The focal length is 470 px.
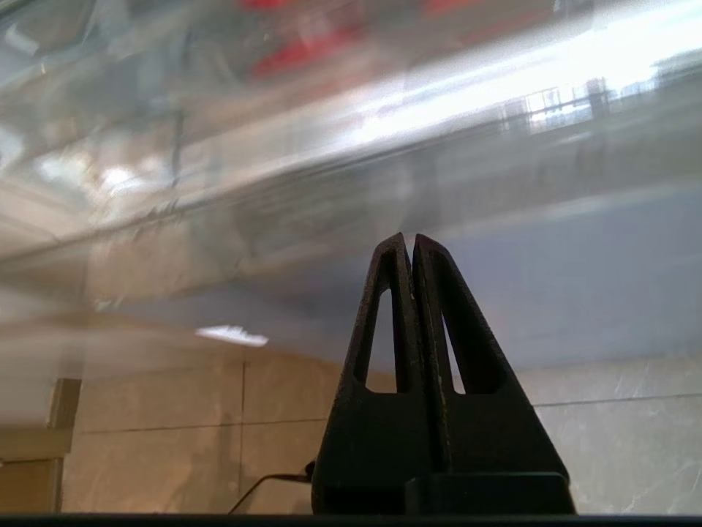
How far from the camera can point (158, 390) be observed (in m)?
1.450

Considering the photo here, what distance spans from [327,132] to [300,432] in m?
1.045

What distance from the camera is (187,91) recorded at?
27.6 cm

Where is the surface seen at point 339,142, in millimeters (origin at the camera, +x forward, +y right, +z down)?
(286, -7, -73)

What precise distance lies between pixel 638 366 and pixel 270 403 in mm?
870

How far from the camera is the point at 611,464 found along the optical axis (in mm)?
862

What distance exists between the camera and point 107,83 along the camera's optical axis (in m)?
0.270

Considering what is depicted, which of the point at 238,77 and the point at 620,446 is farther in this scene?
the point at 620,446

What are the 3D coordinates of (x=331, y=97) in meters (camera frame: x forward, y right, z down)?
(0.269, -0.011, -0.094)

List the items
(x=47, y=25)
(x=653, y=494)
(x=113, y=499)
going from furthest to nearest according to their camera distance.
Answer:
(x=113, y=499) > (x=653, y=494) > (x=47, y=25)

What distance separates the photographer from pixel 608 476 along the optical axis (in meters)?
0.860

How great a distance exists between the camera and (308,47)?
246mm

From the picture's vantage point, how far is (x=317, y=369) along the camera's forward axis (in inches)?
47.53

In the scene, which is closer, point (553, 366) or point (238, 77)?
point (238, 77)

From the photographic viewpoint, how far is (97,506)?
4.608 feet

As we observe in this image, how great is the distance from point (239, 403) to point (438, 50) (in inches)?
48.27

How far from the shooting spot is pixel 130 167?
329 millimetres

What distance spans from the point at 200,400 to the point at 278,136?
4.037ft

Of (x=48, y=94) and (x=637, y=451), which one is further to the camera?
(x=637, y=451)

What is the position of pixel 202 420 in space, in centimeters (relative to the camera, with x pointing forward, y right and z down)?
(134.7, -41.7, 44.2)

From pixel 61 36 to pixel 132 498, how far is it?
148.7cm

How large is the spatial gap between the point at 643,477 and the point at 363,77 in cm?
92.7

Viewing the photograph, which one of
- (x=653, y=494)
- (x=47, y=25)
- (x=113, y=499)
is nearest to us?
(x=47, y=25)
